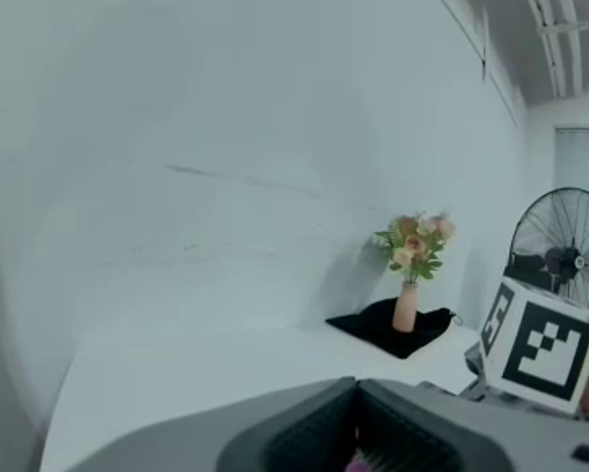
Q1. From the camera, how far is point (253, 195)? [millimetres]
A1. 500

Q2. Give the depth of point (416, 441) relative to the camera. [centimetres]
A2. 5.5

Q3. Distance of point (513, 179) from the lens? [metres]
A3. 1.479

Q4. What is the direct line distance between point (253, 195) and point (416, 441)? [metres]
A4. 0.483

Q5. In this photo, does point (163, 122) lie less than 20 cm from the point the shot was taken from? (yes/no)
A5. no

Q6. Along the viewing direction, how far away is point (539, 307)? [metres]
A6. 0.093

